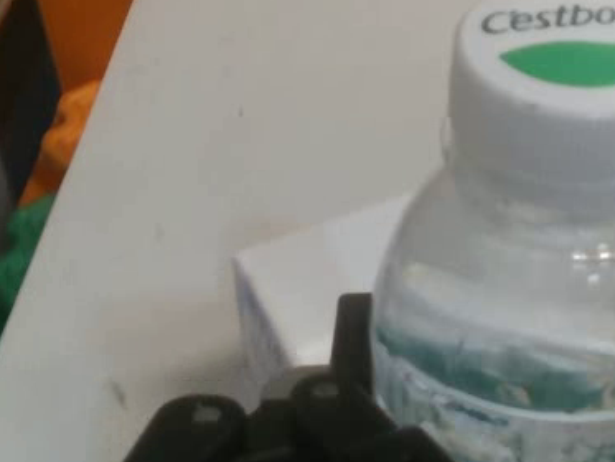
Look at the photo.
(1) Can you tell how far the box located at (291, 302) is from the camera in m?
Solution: around 0.395 m
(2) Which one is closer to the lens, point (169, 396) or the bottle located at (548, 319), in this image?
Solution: the bottle located at (548, 319)
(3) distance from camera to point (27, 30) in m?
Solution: around 1.111 m
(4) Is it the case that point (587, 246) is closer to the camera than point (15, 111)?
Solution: yep
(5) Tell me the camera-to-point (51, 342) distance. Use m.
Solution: around 0.482 m
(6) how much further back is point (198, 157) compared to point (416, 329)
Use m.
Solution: around 0.410 m
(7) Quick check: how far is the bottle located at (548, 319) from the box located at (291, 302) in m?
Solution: around 0.251 m
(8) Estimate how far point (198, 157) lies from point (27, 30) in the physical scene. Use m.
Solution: around 0.626 m
